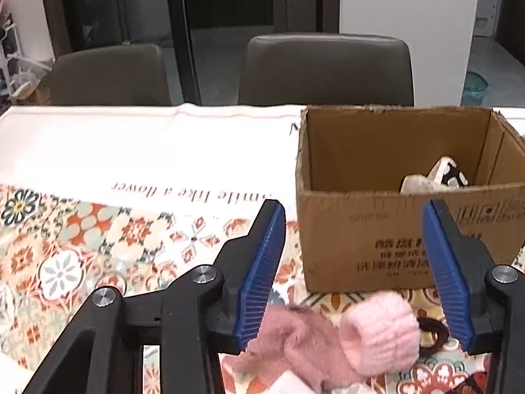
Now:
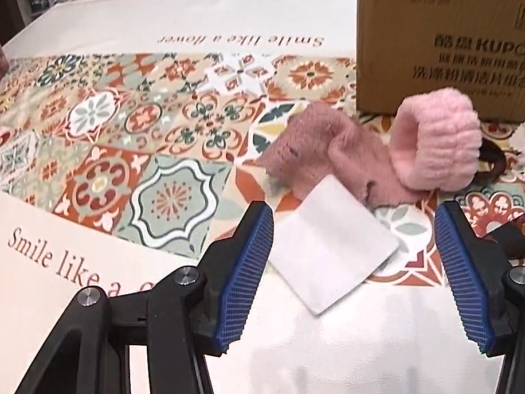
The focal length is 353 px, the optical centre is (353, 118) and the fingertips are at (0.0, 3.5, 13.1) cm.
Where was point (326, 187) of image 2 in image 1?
[286, 382]
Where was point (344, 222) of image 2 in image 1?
out of view
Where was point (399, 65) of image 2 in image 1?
[343, 262]
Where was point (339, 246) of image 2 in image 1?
out of view
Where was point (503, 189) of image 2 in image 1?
[446, 358]
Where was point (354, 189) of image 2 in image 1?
[310, 383]
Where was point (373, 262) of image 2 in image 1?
out of view
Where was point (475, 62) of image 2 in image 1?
[416, 254]
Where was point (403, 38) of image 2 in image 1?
[344, 245]
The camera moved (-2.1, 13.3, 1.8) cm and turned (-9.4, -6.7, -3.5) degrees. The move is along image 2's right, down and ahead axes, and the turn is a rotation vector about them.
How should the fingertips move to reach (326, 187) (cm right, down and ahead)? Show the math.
Match in image 1: (286, 382)
Lens distortion: too large to triangulate
Depth ≈ 26.7 cm
Right of the camera = (x - centre x) × depth / focal length = (326 - 353) × 26.7 / 353 = -2.0 cm
Down from the camera = (y - centre y) × depth / focal length = (187 - 118) × 26.7 / 353 = 5.2 cm
From the fingertips = (right, down, depth) - fingertips = (-2.0, 5.2, 26.7) - (0.0, 3.5, 13.1) = (-2.0, 1.7, 13.6) cm
Between the fingers? no
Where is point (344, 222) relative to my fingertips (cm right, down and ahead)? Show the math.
Match in image 1: out of view, so can't triangulate
Depth ≈ 25.1 cm
Right of the camera ≈ -0.7 cm
Down from the camera ≈ 7.7 cm
From the fingertips = (right, down, depth) - fingertips = (-0.7, 7.7, 25.1) - (0.0, 3.5, 13.1) = (-0.7, 4.2, 12.0) cm
Between the fingers? no
